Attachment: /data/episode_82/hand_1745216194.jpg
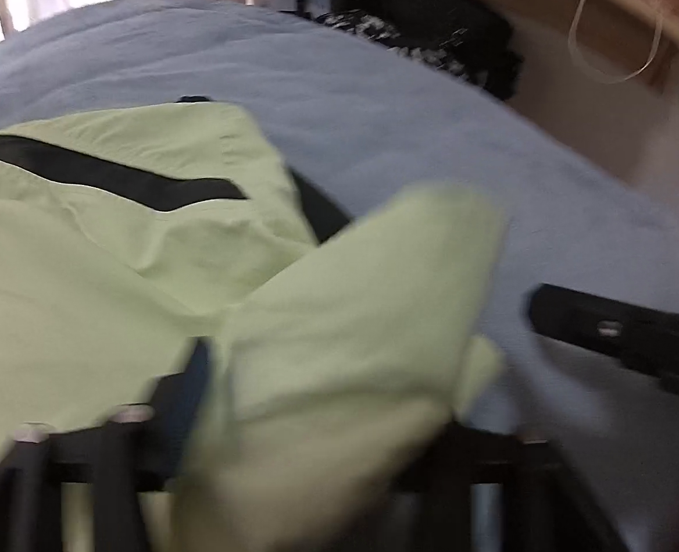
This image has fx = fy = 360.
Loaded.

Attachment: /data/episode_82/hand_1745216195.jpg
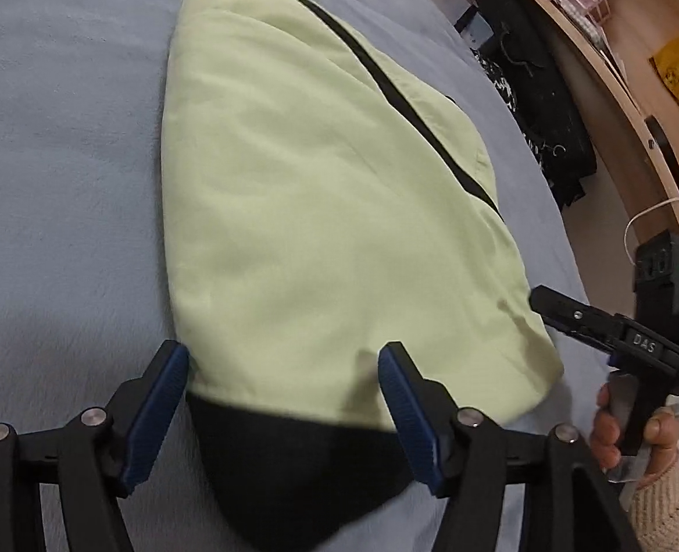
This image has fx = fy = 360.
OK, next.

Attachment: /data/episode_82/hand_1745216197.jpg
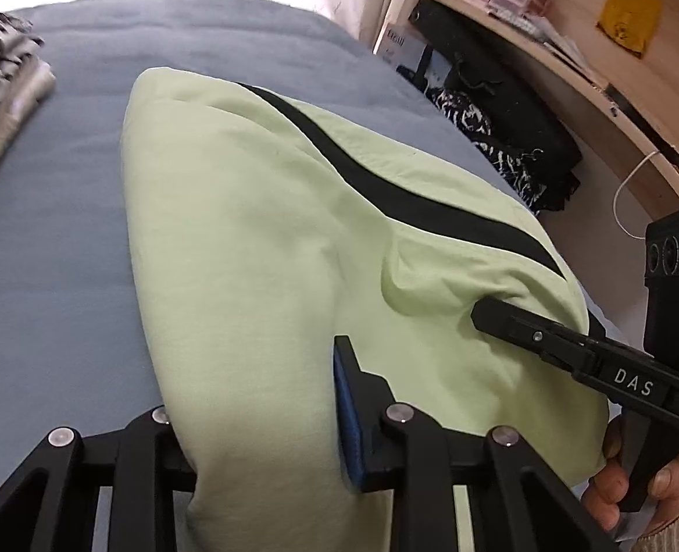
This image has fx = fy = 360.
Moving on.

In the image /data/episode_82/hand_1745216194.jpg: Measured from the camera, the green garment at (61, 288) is 14 centimetres away.
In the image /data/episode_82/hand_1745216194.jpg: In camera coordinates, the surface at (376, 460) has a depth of 8 centimetres.
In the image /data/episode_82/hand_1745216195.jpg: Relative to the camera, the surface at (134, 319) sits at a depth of 14 centimetres.
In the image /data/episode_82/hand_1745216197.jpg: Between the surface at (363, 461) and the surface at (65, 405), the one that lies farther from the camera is the surface at (65, 405).
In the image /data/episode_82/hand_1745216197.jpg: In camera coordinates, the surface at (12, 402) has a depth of 18 centimetres.
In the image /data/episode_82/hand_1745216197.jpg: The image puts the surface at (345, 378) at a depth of 10 centimetres.
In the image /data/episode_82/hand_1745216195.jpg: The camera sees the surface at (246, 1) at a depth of 20 centimetres.
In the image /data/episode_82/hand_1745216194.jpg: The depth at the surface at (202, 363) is 10 centimetres.
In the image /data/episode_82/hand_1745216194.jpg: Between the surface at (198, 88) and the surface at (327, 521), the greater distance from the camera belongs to the surface at (198, 88).
